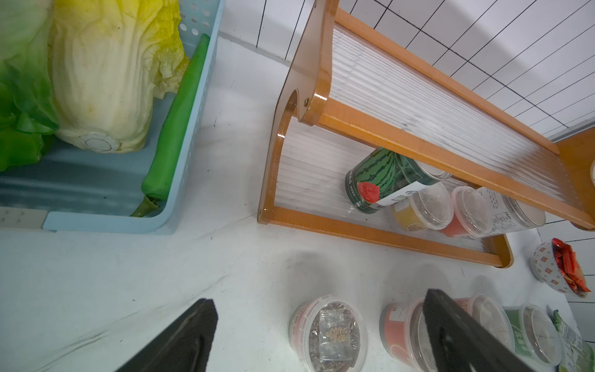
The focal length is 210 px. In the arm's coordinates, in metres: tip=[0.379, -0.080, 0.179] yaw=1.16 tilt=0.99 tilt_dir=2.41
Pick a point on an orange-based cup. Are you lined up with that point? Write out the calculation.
Orange-based cup: at (422, 206)
Going straight down, the gripper lands at: (240, 298)
Offset right in the image ≈ 0.219 m
Offset up in the image ≈ 0.106 m
Image right, in the arm's axes = (cos(yaw), sin(yaw)) = (cos(1.16), sin(1.16)) = (0.399, 0.917)
Image up, in the arm's axes = (-sin(yaw), cos(yaw)) = (-0.917, 0.399)
Move = offset right * image right + offset up * image up = 0.219 * (0.399, 0.917) + 0.106 * (-0.917, 0.399) = (-0.010, 0.243) m
Target = tip + move = (0.379, -0.080) + (-0.010, 0.243) = (0.369, 0.163) m
Length of the move = sqrt((-0.010)^2 + 0.243^2) = 0.243 m
Lined up (within 0.02 m)? 0.243 >= 0.02, so no
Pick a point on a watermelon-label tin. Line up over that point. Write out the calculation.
Watermelon-label tin: at (383, 180)
Going straight down, the gripper lands at: (240, 298)
Offset right in the image ≈ 0.137 m
Offset up in the image ≈ 0.119 m
Image right, in the arm's axes = (cos(yaw), sin(yaw)) = (cos(1.16), sin(1.16)) = (0.399, 0.917)
Image up, in the arm's axes = (-sin(yaw), cos(yaw)) = (-0.917, 0.399)
Move = offset right * image right + offset up * image up = 0.137 * (0.399, 0.917) + 0.119 * (-0.917, 0.399) = (-0.054, 0.173) m
Target = tip + move = (0.379, -0.080) + (-0.054, 0.173) = (0.325, 0.093) m
Length of the move = sqrt((-0.054)^2 + 0.173^2) = 0.181 m
Lined up to begin with (within 0.02 m)? 0.181 >= 0.02, so no
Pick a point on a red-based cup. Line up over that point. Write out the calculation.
Red-based cup: at (467, 212)
Going straight down, the gripper lands at: (240, 298)
Offset right in the image ≈ 0.318 m
Offset up in the image ≈ 0.110 m
Image right, in the arm's axes = (cos(yaw), sin(yaw)) = (cos(1.16), sin(1.16)) = (0.399, 0.917)
Image up, in the arm's axes = (-sin(yaw), cos(yaw)) = (-0.917, 0.399)
Move = offset right * image right + offset up * image up = 0.318 * (0.399, 0.917) + 0.110 * (-0.917, 0.399) = (0.026, 0.335) m
Target = tip + move = (0.379, -0.080) + (0.026, 0.335) = (0.405, 0.255) m
Length of the move = sqrt(0.026^2 + 0.335^2) = 0.336 m
Lined up to begin with (within 0.02 m)? 0.336 >= 0.02, so no
